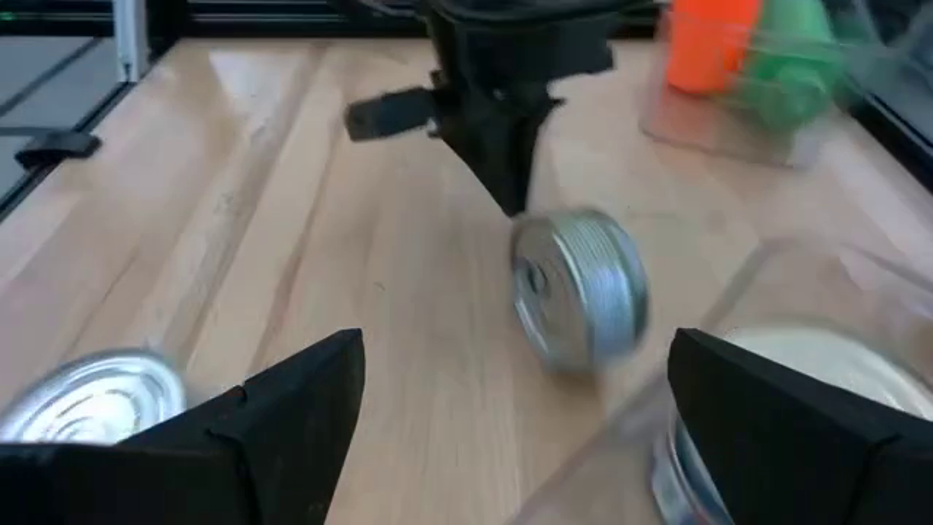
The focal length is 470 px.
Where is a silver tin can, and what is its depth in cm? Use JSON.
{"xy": [578, 271], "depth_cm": 20.2}
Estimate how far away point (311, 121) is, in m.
0.439
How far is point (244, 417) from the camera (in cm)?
6.4
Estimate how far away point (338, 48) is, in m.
0.543
